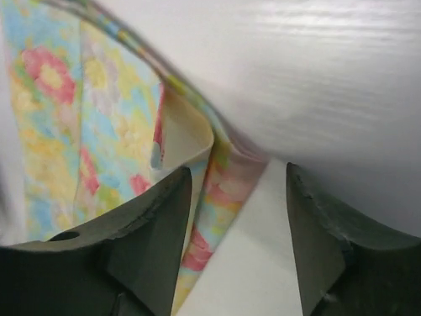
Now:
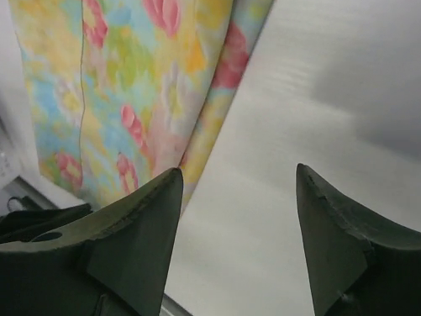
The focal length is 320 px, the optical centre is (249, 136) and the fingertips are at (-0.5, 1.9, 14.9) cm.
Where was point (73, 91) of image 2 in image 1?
[66, 214]
